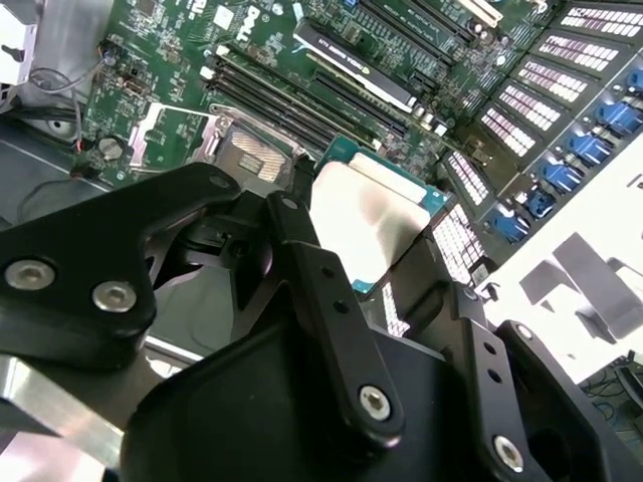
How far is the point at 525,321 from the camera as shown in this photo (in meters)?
0.48

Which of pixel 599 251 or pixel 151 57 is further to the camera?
pixel 599 251

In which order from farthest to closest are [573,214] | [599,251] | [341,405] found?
[599,251] > [573,214] > [341,405]

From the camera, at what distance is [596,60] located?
0.23 m

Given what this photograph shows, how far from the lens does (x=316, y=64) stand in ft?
1.02

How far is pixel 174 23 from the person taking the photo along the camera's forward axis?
0.30 metres

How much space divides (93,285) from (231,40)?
288 mm

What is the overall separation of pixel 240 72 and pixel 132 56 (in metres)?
0.09

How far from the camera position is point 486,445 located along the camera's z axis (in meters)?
0.07

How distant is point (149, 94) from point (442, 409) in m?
0.34

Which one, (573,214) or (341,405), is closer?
(341,405)

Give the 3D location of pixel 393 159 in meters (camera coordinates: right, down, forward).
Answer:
(0.064, -0.070, 0.351)

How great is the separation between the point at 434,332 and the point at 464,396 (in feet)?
0.11

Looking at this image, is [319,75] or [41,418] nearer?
[41,418]

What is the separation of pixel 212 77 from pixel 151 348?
0.674ft

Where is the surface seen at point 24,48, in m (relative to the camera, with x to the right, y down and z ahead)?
(-0.178, -0.114, 0.236)

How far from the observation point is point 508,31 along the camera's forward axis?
294 mm

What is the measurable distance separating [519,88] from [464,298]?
0.779 feet

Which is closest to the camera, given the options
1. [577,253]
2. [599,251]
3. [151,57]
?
[151,57]

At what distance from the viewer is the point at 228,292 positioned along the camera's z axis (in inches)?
13.82

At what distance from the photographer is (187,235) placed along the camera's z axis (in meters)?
0.10

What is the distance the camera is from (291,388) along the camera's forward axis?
6.8 centimetres

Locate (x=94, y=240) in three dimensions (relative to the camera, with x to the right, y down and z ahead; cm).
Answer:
(-4.2, 0.0, 7.4)
